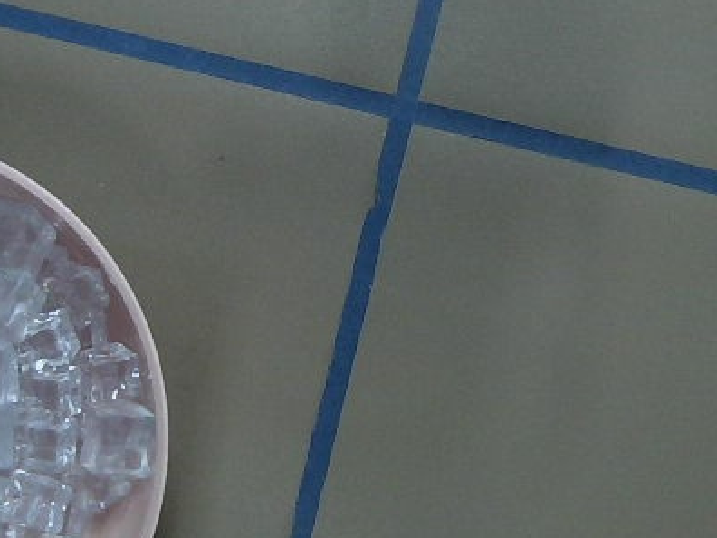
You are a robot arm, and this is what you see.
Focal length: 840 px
[request] Out of point [138, 520] and point [33, 107], which one is the farther away?
[reply] Probably point [33, 107].
[request] How far away from the viewer does point [705, 57] sit?
[reply] Roughly 378 mm from the viewpoint.
[request] depth check: point [509, 395] beyond point [143, 393]?
[reply] yes
[request] Given 740 mm, is point [78, 203] nearer the camera than that?
[reply] yes
